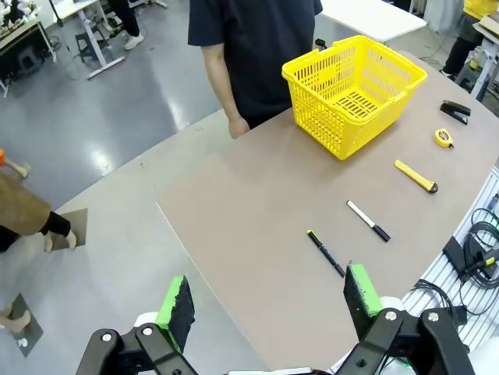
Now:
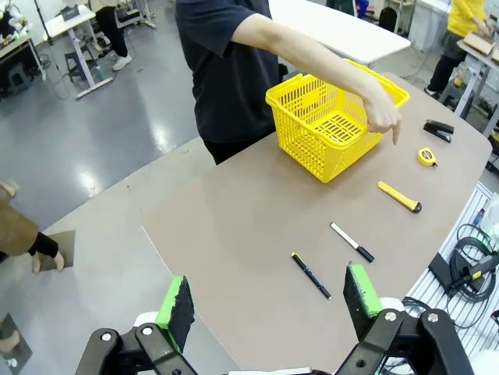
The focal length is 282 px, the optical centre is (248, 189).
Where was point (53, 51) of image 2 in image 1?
[63, 33]
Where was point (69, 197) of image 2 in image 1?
[81, 176]
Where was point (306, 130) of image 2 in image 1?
[323, 105]
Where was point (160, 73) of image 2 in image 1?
[172, 51]
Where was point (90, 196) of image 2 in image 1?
[103, 174]
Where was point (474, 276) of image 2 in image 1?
[487, 262]
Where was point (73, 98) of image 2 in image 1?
[85, 78]
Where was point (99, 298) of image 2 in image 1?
[111, 276]
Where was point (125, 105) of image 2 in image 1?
[137, 84]
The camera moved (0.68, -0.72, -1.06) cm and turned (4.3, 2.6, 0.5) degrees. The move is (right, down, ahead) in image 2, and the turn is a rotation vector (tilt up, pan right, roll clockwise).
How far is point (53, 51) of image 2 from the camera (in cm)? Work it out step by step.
Match in image 1: (63, 33)
Lens distortion: too large to triangulate
Depth: about 381.8 cm
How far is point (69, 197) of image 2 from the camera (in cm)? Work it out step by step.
Match in image 1: (81, 176)
Lens distortion: too large to triangulate
Depth: about 190.5 cm
